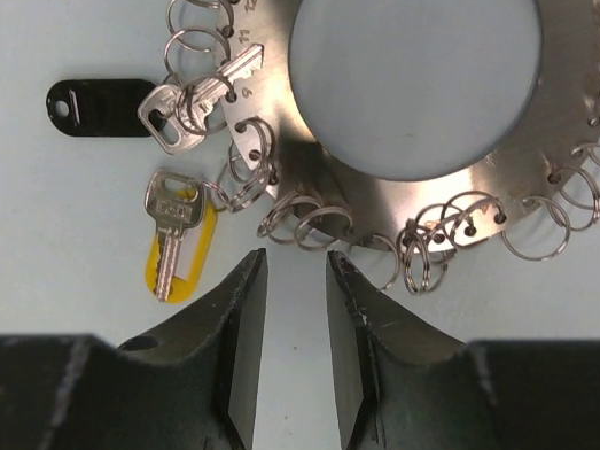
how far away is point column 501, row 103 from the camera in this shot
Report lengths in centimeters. 15.5 cm
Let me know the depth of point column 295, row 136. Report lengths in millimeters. 165 mm
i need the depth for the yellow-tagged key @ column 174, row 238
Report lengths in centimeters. 17.7 cm
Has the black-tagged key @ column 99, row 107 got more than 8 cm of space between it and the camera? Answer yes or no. yes
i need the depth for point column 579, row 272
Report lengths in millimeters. 165 mm
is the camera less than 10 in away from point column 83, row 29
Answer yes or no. yes
